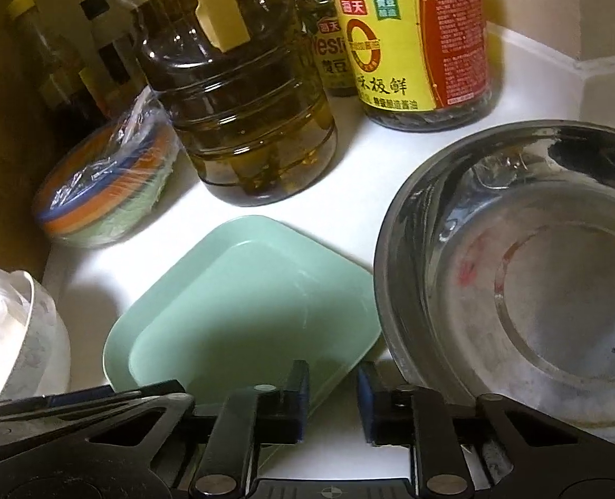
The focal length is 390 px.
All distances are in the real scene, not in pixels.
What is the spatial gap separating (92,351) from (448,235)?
233mm

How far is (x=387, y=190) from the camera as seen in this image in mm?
248

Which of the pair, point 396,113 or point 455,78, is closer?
point 455,78

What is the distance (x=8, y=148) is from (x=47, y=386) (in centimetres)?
23.4

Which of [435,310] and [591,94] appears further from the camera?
[591,94]

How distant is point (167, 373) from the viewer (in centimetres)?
19.9

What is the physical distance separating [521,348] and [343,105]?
26.4 cm

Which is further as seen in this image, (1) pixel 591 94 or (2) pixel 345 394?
(1) pixel 591 94

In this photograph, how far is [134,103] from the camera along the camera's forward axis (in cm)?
33.0

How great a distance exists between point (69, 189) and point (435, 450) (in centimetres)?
29.2

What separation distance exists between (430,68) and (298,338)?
0.190 meters

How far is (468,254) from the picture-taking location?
0.184 meters

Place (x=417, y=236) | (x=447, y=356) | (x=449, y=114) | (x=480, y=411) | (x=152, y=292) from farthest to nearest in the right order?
(x=449, y=114)
(x=152, y=292)
(x=417, y=236)
(x=447, y=356)
(x=480, y=411)

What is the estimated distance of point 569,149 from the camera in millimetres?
188

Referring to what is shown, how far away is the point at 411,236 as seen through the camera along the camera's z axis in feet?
0.590

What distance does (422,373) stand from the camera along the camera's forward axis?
0.124 m

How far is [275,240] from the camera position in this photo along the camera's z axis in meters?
0.240

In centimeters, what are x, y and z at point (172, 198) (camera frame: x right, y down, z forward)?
(-11.4, -4.4, 32.0)

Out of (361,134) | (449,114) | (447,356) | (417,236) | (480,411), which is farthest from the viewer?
(361,134)

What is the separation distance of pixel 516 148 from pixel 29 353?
29.2 centimetres

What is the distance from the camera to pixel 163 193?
331mm

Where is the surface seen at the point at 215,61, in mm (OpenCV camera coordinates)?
(-53, -107, 203)

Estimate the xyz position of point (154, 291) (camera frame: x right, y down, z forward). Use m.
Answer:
(-0.095, 0.025, 0.232)
